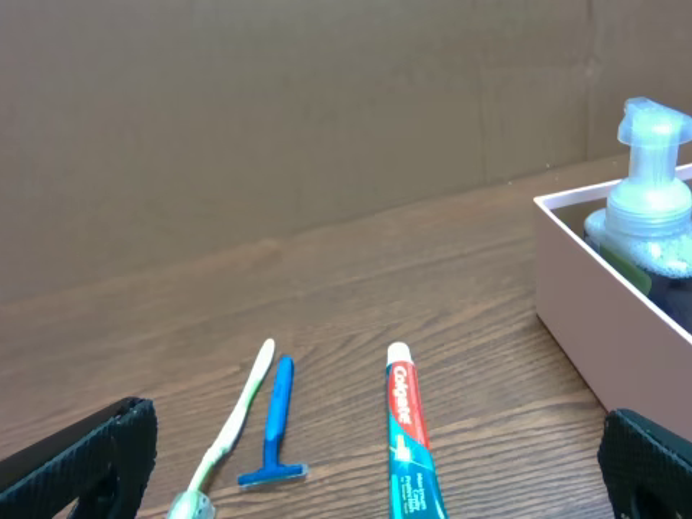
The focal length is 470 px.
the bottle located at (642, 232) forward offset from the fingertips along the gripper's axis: 0.16 meters
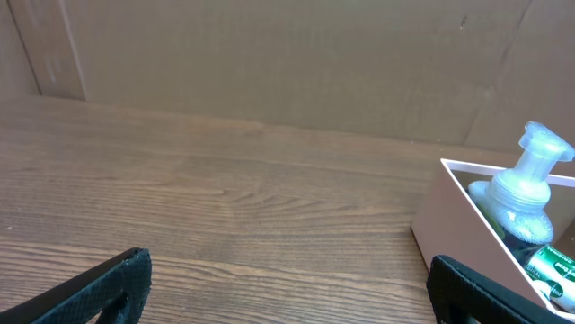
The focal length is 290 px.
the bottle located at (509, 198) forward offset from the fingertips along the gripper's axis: 0.14 meters
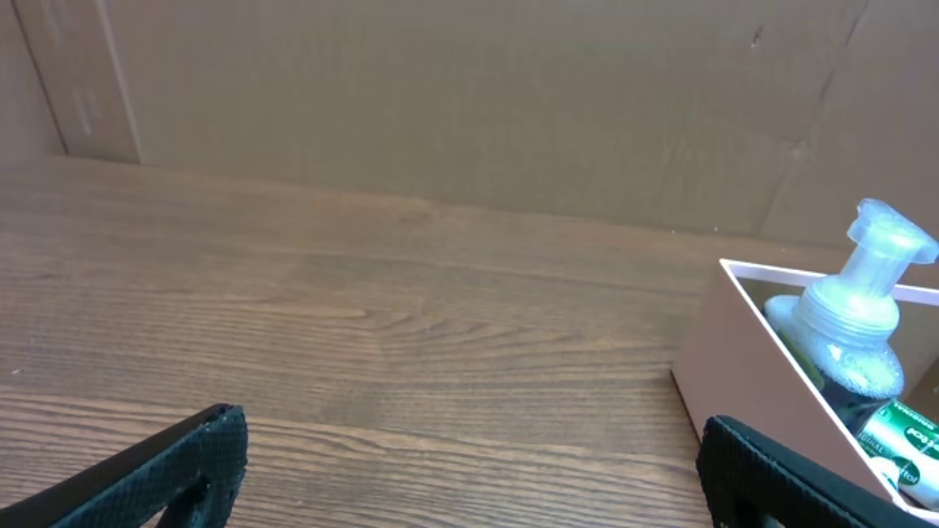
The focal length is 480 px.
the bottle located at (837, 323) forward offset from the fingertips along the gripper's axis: 0.14 meters
